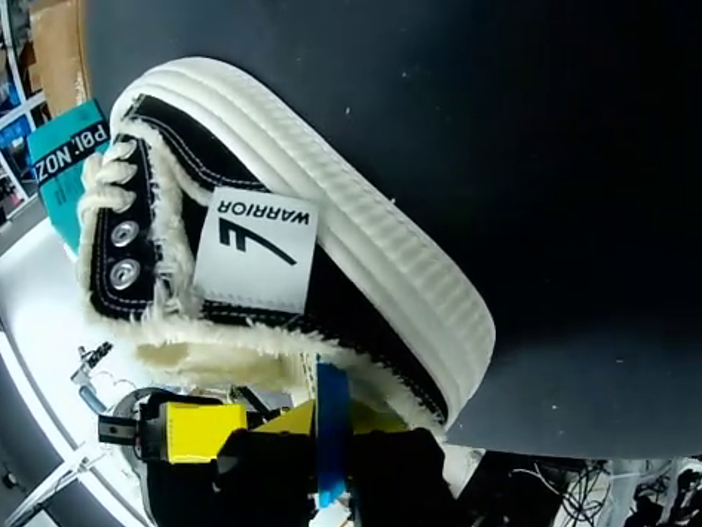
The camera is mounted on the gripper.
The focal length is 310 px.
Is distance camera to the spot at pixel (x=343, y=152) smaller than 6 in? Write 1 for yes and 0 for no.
1
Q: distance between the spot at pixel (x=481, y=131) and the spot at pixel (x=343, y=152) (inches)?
2.2
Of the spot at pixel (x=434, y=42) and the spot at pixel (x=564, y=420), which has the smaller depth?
spot at pixel (x=434, y=42)
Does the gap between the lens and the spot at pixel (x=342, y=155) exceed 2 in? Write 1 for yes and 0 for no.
1
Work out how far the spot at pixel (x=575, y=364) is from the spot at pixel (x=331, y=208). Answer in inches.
4.3
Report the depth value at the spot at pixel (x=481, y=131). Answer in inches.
3.1
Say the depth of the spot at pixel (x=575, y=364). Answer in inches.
3.6
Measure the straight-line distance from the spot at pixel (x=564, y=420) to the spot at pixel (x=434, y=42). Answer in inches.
6.2
